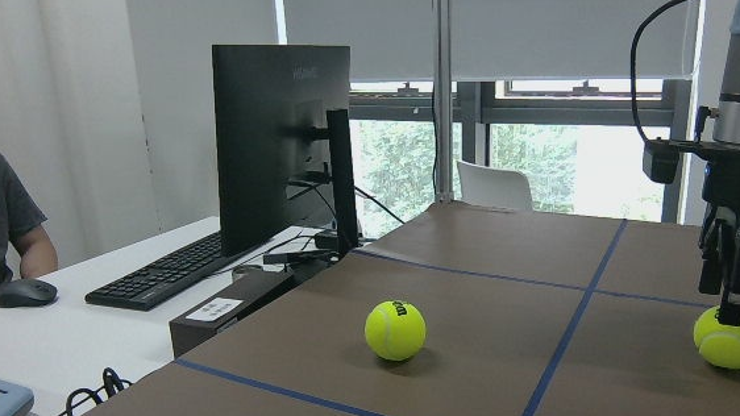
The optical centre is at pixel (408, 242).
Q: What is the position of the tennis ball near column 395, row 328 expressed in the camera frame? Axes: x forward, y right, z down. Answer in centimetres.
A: (67.1, -1.4, 9.5)
